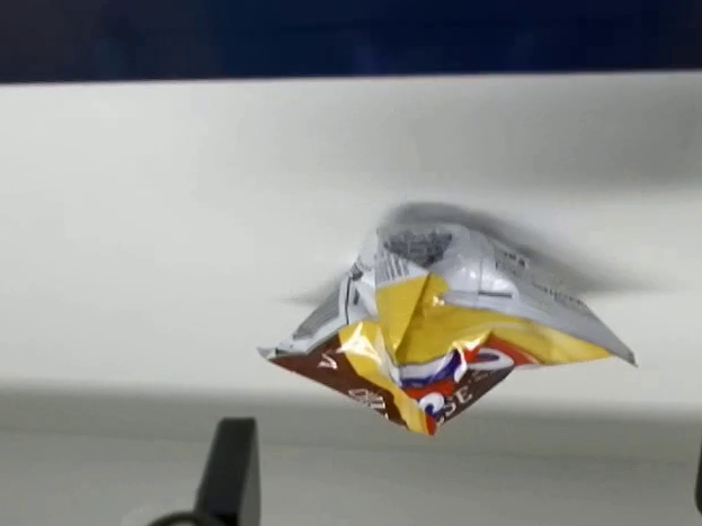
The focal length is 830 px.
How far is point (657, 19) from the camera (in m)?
0.25
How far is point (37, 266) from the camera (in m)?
0.38
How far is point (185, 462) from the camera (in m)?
0.55
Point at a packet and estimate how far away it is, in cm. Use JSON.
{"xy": [449, 309], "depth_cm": 30.1}
